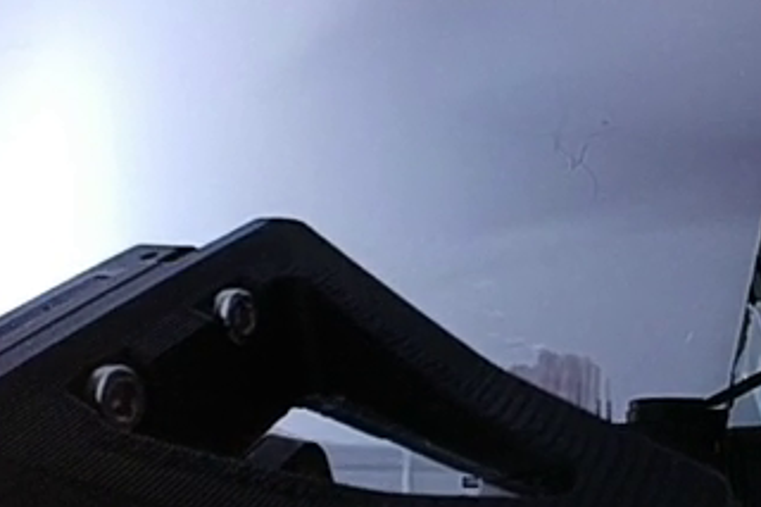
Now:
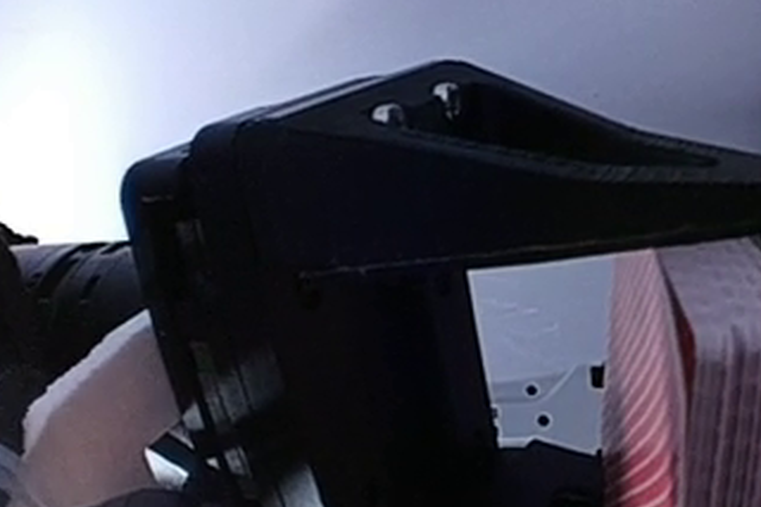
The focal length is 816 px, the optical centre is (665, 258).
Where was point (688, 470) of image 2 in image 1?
moved
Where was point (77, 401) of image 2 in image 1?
out of view
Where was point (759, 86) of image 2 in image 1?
out of view
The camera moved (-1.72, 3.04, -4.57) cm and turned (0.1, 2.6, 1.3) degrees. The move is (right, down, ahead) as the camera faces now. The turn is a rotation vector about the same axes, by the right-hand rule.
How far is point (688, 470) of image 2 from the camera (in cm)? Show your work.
Match in image 1: it moved, so can't triangulate
Depth ≈ 8.5 cm
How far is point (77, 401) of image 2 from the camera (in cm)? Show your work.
Match in image 1: out of view, so can't triangulate
Depth ≈ 9.4 cm
